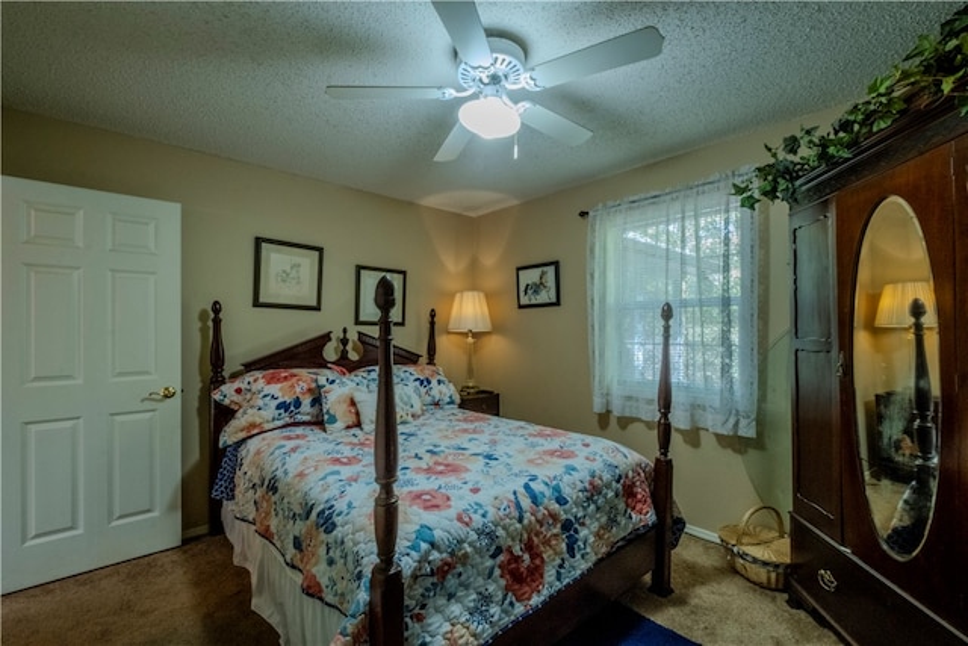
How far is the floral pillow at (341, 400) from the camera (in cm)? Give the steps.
Endpoints: (339, 377), (339, 430)
Real size ≈ 31.0 cm
Size in the image = 430 - 377 = 53 px
Focal length ≈ 440 px
Depth = focal length · real size / size in the image = 440 · 31.0 / 53 = 257.4 cm
